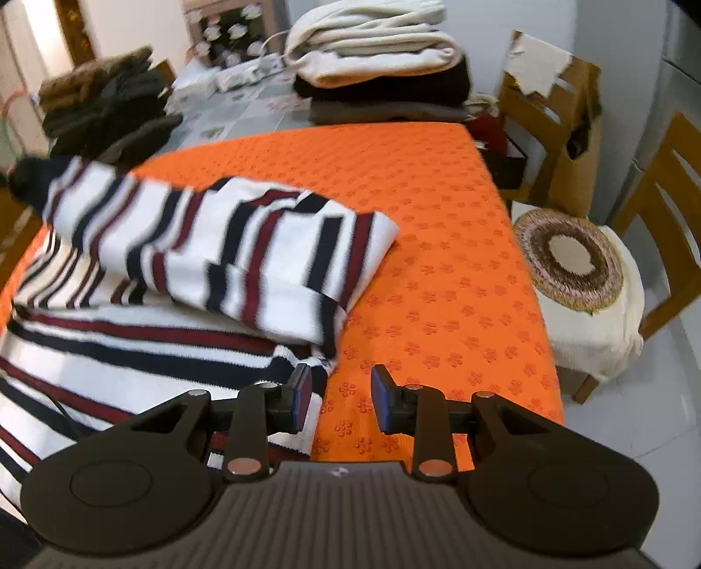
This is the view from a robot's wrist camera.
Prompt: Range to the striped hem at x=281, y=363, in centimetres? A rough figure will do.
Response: 22

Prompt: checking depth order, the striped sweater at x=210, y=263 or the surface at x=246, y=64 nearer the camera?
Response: striped sweater at x=210, y=263

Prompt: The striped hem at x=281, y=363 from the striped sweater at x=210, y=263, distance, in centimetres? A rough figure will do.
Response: 10

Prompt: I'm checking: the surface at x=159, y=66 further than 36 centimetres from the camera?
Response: Yes

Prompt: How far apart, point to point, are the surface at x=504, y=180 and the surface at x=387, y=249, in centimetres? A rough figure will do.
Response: 79

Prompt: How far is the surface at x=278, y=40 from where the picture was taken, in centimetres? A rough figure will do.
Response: 71

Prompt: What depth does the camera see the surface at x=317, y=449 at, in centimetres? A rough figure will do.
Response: 20

